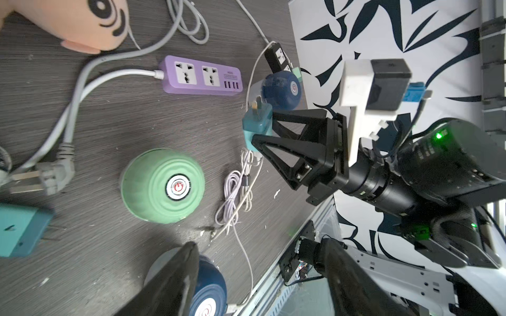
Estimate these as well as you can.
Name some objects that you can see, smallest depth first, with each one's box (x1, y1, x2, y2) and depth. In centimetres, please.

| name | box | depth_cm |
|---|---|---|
| pink plush toy | [0, 0, 129, 54] | 18.8 |
| grey power plug | [10, 143, 75, 195] | 18.8 |
| green round container | [120, 148, 205, 224] | 19.0 |
| blue round container | [144, 248, 227, 316] | 22.2 |
| purple power strip | [159, 56, 243, 95] | 29.6 |
| blue round container | [262, 71, 302, 110] | 37.5 |
| white charging cable | [213, 149, 263, 313] | 38.1 |
| black power strip | [264, 43, 292, 73] | 48.8 |

